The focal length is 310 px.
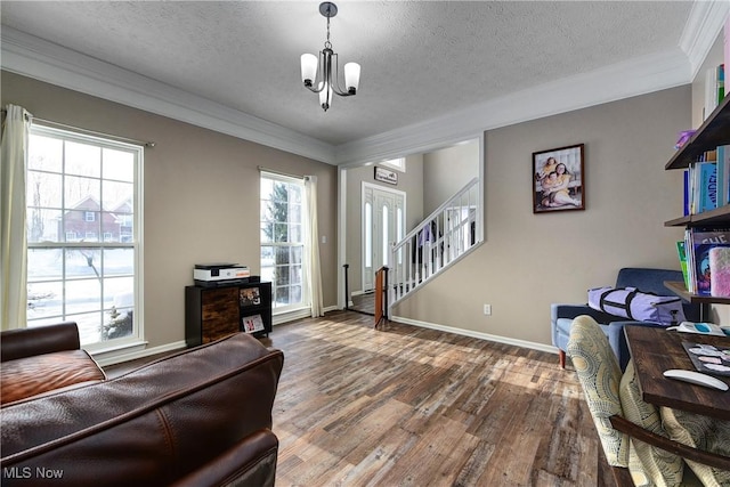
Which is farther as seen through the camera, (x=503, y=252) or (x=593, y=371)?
(x=503, y=252)

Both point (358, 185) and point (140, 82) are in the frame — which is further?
point (358, 185)

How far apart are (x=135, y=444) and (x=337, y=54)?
2.91 m

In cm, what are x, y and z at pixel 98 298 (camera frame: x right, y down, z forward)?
(-250, 51, 295)

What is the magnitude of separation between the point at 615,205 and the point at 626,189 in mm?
164

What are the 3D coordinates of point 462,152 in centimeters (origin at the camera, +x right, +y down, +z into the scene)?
(228, -214, 735)

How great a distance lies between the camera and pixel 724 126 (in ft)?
3.95

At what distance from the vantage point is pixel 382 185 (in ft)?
22.6

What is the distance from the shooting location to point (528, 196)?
3424 millimetres

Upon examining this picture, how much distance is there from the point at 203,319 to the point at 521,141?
3.96m

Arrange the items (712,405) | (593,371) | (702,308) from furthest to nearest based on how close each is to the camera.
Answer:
1. (702,308)
2. (593,371)
3. (712,405)

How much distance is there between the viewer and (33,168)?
2.61 metres

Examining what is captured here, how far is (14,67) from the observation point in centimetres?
247

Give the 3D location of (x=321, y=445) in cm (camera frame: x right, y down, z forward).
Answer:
(-25, 115, 179)

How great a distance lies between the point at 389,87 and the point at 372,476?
10.7 feet

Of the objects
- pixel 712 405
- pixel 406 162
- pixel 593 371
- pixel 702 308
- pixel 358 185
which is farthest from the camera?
pixel 406 162

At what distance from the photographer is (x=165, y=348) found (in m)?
3.34

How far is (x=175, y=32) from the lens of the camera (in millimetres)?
2402

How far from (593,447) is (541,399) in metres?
0.54

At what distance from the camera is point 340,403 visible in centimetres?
226

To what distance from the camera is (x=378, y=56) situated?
8.91ft

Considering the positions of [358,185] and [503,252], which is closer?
[503,252]

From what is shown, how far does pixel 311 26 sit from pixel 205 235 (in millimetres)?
2490
